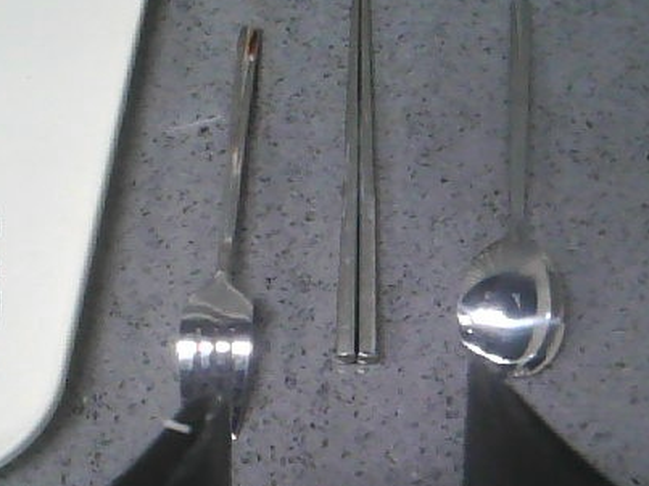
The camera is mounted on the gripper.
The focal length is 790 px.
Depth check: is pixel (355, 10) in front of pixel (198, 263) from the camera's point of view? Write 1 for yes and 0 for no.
0
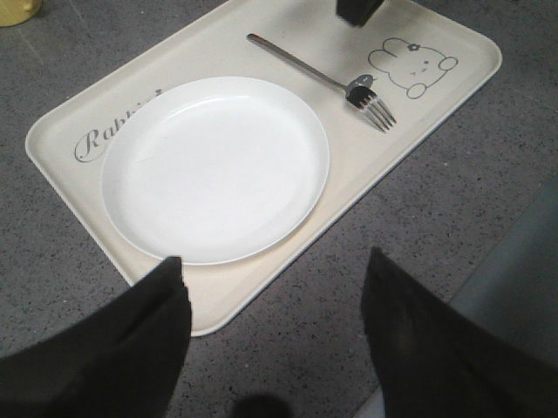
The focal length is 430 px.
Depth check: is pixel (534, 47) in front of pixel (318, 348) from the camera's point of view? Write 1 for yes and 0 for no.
0
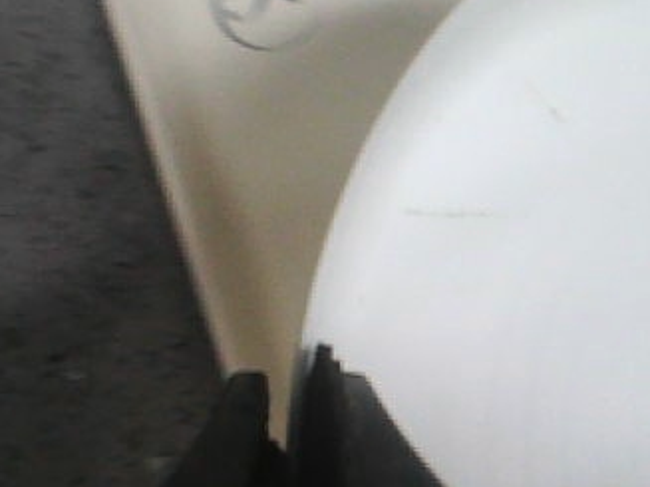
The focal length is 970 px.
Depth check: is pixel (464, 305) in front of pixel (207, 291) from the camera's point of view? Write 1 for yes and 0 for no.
1
